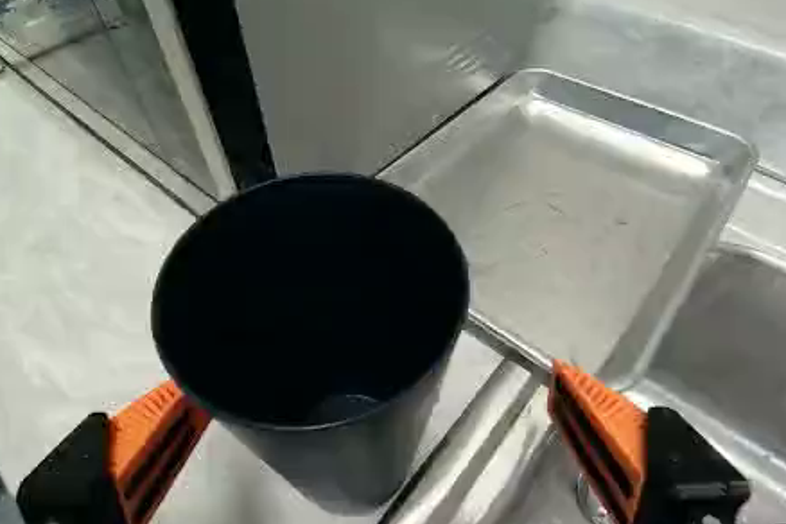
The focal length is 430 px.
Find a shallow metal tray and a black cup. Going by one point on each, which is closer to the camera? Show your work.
Shallow metal tray: at (585, 200), depth ≈ 37.6 cm
Black cup: at (311, 302), depth ≈ 18.5 cm
Comparison: 18.5 < 37.6
Closer to the camera: black cup
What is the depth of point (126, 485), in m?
0.122
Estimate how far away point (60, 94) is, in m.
0.410
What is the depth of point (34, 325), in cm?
31.9
